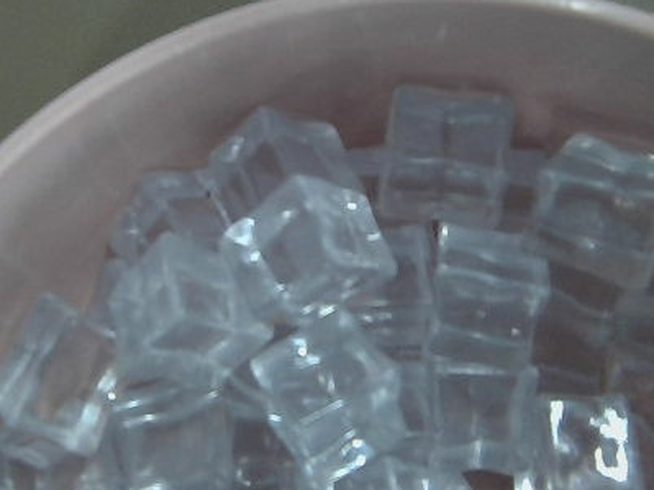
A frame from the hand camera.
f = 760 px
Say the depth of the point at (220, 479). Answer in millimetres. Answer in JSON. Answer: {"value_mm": 150}
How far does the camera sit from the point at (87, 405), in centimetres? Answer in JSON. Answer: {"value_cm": 14.9}
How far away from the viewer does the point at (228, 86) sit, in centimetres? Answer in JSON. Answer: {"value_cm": 13.8}
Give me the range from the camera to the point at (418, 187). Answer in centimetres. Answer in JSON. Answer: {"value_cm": 15.3}
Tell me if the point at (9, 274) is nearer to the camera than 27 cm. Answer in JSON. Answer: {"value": true}
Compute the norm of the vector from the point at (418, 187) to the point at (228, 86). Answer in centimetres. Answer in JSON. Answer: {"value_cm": 4.3}
